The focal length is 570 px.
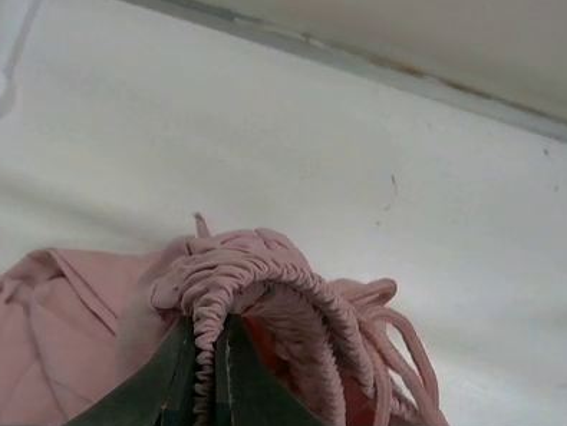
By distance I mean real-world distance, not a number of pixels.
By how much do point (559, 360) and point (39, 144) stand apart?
570mm

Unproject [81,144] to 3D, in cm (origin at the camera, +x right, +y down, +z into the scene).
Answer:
(-21.7, -7.4, 59.8)

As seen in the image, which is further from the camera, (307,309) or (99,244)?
(99,244)

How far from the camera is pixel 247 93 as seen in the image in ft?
2.119

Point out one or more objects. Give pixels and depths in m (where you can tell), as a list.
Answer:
- drawstring (402, 344)
- gathered elastic waistband (266, 286): 0.148 m

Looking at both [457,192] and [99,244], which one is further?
[457,192]

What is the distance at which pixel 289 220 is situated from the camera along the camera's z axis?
1.931ft

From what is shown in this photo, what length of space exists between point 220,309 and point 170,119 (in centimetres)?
52.1

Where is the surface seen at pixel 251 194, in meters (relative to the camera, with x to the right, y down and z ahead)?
(-0.034, -0.019, 0.596)

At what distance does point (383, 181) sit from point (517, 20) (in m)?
0.199

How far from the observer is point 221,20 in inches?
26.97

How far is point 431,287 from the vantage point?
57.5cm

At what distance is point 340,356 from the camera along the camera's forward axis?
0.534 ft

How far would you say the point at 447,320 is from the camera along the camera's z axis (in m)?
0.563

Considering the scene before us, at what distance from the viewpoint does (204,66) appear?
2.150ft

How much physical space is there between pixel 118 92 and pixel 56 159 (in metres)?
0.104

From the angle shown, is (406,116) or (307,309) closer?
(307,309)

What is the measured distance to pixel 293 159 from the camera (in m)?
0.618
